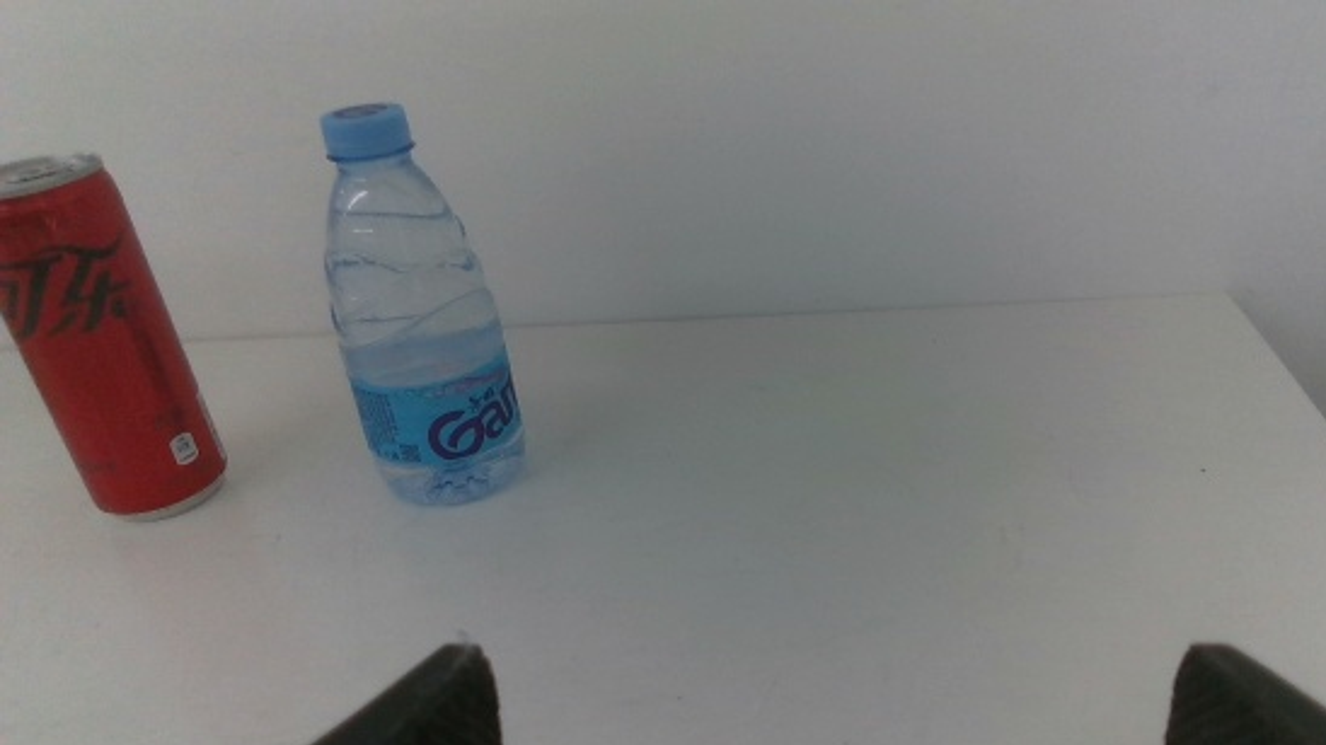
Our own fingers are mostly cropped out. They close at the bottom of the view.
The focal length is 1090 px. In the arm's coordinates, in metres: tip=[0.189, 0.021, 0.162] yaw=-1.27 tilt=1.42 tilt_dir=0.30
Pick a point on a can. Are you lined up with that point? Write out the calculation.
Can: pixel (110, 337)
Where the gripper would land, going straight down: below the picture
Offset right in the picture: about -0.280 m
Offset up in the picture: about 0.320 m
Picture right, in the arm's axes = (cos(yaw), sin(yaw)) = (cos(-1.27), sin(-1.27)) = (0.296, -0.955)
Picture up, in the arm's axes = (-sin(yaw), cos(yaw)) = (0.955, 0.296)
Move = offset right * picture right + offset up * picture up = -0.280 * (0.296, -0.955) + 0.320 * (0.955, 0.296) = (0.223, 0.362) m
New position = tip + move = (0.189, 0.021) + (0.223, 0.362) = (0.412, 0.383) m
Distance to move = sqrt(0.223^2 + 0.362^2) = 0.425 m
Lined up (within 0.02 m)? 0.425 >= 0.02, so no
